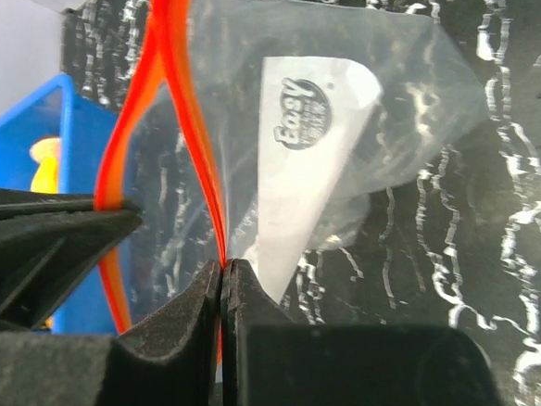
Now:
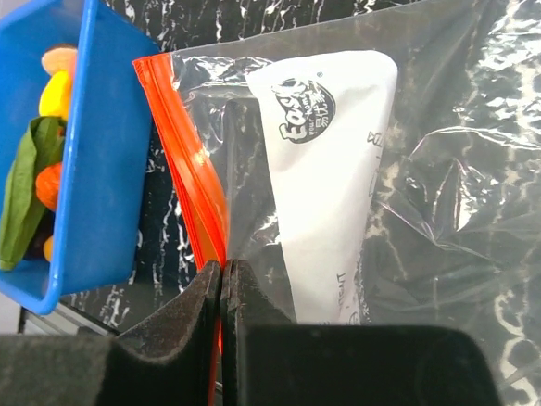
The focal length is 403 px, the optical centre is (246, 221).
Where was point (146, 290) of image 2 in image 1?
hidden
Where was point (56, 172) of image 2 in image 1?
hidden
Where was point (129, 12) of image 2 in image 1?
[102, 101]
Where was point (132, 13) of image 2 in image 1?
[106, 101]
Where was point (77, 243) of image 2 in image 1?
[74, 303]
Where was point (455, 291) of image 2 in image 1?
[401, 280]
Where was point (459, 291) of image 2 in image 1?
[405, 279]
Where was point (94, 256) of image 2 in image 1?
[91, 314]
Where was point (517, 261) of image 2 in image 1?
[443, 244]
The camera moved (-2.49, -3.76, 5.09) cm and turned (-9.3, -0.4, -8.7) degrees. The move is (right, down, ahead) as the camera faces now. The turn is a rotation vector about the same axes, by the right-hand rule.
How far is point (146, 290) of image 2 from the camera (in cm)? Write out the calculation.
In image 1: hidden, so can't triangulate
Estimated depth ≈ 52.8 cm
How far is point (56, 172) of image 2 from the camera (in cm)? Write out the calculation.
In image 1: hidden, so can't triangulate
Estimated depth ≈ 55.7 cm
